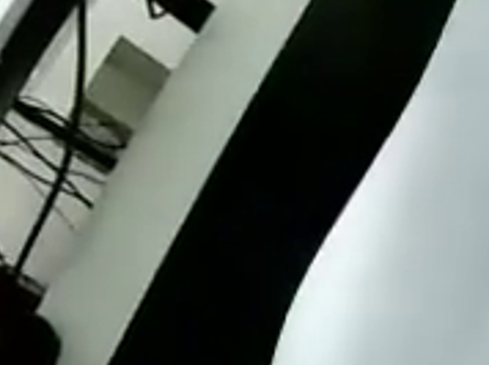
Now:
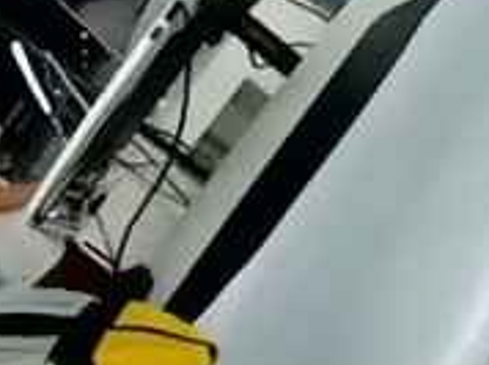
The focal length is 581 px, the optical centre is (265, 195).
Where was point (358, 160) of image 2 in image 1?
[487, 176]
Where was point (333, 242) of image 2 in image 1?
out of view
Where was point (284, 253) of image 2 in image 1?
out of view
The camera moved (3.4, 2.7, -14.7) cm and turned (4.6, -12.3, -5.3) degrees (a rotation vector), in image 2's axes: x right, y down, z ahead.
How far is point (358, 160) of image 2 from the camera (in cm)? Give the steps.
Match in image 1: (487, 176)
Lens distortion: too large to triangulate
Depth by eye ≈ 25.9 cm
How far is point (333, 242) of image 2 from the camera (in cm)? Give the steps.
Match in image 1: out of view, so can't triangulate
Depth by eye ≈ 21.7 cm
